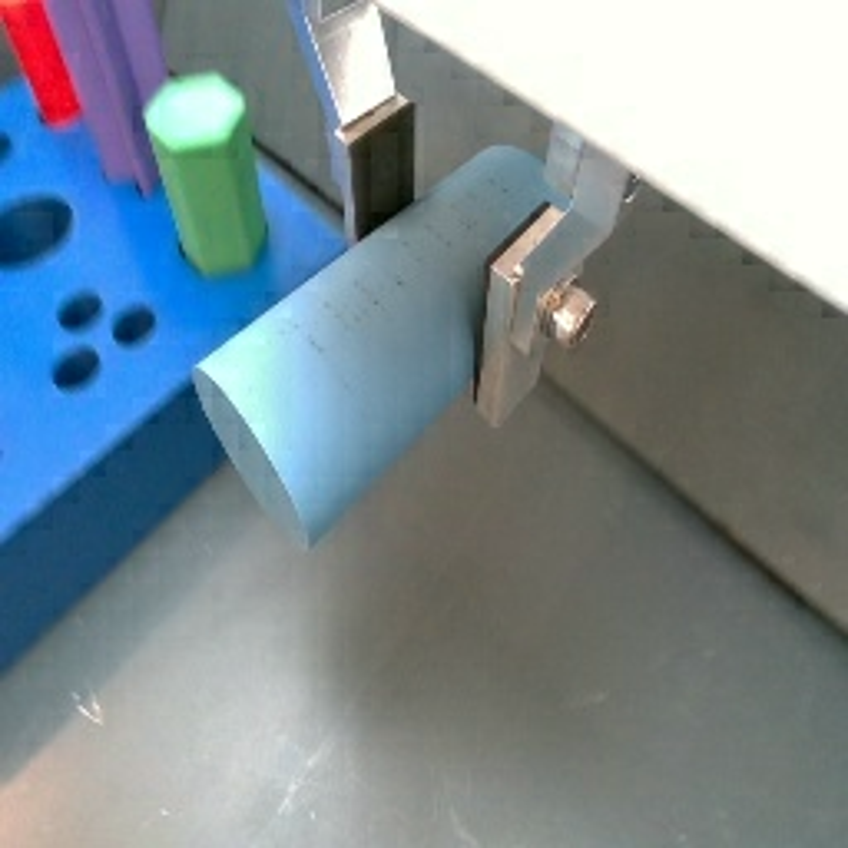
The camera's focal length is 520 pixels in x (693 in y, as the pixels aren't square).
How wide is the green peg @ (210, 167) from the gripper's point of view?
0.038 m
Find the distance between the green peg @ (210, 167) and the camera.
0.212 m
